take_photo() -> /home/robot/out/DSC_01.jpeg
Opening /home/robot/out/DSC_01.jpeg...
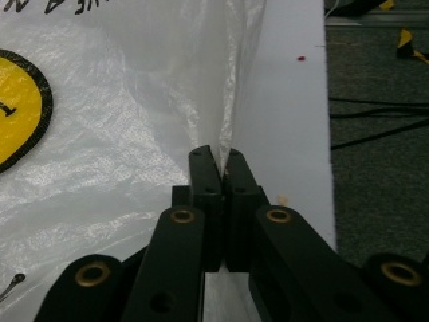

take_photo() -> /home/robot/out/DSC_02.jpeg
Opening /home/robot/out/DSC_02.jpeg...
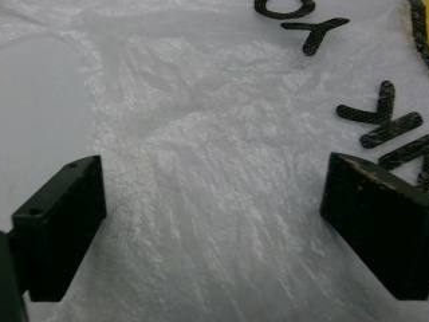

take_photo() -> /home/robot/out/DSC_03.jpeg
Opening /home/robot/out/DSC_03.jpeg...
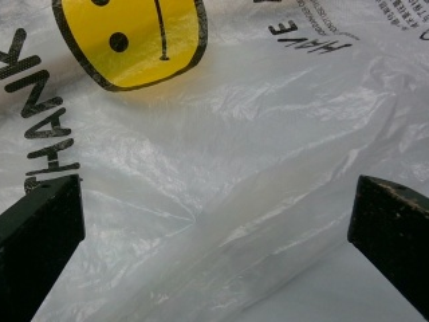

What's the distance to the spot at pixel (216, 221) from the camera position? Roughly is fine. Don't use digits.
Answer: Fourteen centimetres
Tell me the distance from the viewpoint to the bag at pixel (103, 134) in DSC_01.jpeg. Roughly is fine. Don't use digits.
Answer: Fourteen centimetres
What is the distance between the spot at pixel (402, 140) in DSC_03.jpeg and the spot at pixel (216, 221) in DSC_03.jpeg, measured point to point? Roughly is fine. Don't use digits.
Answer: Twelve centimetres
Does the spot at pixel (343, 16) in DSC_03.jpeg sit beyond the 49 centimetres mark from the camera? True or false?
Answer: False
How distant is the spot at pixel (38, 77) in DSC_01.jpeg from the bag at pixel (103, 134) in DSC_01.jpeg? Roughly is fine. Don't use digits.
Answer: Six centimetres
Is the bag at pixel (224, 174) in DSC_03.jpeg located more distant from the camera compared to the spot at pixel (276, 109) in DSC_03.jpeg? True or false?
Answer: False
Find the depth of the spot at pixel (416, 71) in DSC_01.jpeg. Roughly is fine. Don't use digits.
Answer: One hundred twenty centimetres
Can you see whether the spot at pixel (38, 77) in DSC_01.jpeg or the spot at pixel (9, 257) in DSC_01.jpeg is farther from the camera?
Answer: The spot at pixel (38, 77) in DSC_01.jpeg
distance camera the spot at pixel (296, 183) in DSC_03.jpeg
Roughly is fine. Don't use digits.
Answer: Sixteen centimetres
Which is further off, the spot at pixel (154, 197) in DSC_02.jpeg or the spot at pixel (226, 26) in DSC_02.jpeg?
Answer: The spot at pixel (226, 26) in DSC_02.jpeg
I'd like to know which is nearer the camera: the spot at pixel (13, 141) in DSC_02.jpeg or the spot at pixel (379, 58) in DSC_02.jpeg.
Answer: The spot at pixel (13, 141) in DSC_02.jpeg
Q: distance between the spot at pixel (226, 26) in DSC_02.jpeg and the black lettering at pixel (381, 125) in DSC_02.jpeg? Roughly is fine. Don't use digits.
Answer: Ten centimetres
